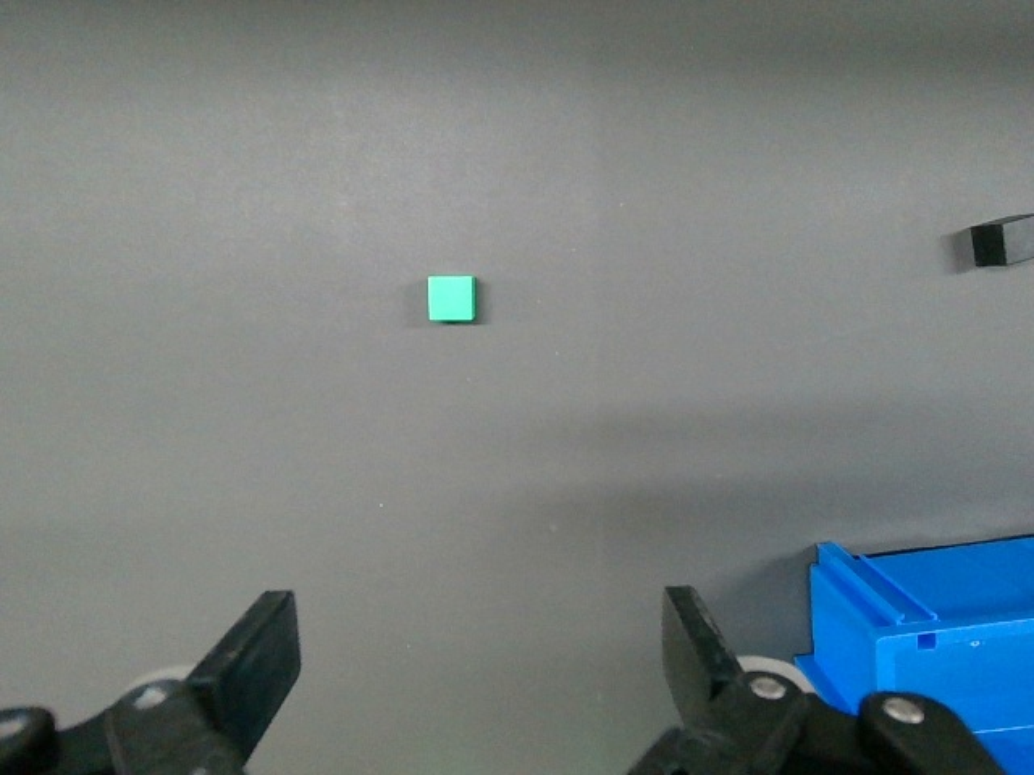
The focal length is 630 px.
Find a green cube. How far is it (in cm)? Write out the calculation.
Pixel: (449, 291)
Opposite edges: (428, 299), (474, 299)
Size in the image = 474 - 428 = 46 px
Physical size ≈ 3.8 cm
Distance from the camera = focal length · physical size / size in the image = 630 · 3.8 / 46 = 52.0 cm
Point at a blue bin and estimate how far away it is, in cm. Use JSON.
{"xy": [934, 622], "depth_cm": 45.5}
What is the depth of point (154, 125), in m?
0.51
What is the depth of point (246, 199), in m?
0.52
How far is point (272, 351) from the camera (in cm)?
54.6
